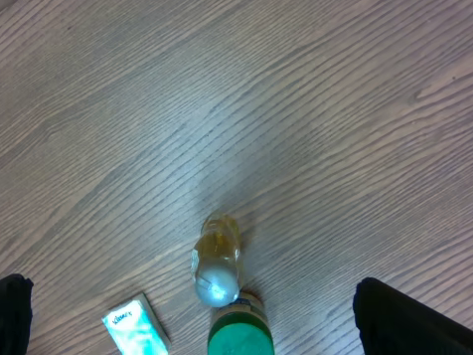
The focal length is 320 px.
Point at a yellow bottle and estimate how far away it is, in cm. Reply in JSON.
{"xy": [216, 269], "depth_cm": 23.1}
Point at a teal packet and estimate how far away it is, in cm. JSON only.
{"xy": [131, 323], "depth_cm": 37.7}
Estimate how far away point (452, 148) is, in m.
0.37
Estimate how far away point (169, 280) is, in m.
0.40
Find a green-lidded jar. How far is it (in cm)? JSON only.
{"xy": [239, 336], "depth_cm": 30.8}
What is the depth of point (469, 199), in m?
0.37
